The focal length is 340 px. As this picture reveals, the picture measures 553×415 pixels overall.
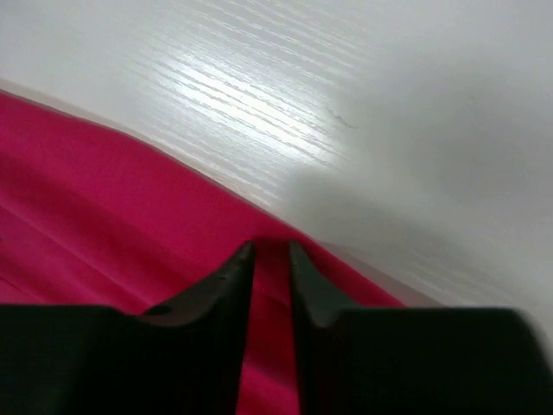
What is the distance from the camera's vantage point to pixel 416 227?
0.449ft

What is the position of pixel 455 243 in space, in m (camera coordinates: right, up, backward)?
(0.069, -0.015, -0.135)

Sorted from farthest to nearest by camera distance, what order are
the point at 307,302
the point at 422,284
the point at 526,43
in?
the point at 422,284 > the point at 526,43 > the point at 307,302

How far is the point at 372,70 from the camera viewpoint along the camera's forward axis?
127 mm

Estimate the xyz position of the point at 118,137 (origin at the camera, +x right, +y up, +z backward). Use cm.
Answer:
(-7.4, 3.0, -15.0)

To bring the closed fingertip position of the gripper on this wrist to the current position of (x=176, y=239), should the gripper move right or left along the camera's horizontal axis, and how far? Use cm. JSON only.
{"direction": "left", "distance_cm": 4.2}

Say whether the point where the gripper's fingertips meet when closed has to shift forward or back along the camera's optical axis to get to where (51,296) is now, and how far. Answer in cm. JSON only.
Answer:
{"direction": "forward", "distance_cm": 2.5}

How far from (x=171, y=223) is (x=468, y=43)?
0.14 metres

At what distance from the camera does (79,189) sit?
0.16 meters

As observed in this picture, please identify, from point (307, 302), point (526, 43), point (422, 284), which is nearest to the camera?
point (307, 302)

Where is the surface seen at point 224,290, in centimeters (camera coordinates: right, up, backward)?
(-1.6, -2.3, -9.1)

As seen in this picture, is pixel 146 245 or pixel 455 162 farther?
pixel 146 245

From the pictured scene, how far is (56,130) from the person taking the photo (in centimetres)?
15.4

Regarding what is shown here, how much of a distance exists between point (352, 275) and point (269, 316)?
0.04m

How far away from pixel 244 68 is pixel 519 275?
0.14m

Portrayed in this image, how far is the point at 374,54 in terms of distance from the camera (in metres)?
0.13

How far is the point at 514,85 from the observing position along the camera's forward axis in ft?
0.39

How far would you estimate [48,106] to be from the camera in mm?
156

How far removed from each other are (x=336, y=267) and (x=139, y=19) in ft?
0.43

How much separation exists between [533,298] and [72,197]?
20.5 cm

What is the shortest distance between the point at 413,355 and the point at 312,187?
112mm

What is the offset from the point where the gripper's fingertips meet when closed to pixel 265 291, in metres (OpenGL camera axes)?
(-0.002, -0.019, -0.001)

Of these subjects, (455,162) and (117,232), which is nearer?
(455,162)

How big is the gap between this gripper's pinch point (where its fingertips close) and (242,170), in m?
0.04

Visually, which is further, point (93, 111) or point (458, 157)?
point (93, 111)

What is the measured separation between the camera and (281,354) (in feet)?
0.50

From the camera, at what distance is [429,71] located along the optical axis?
12.4 cm
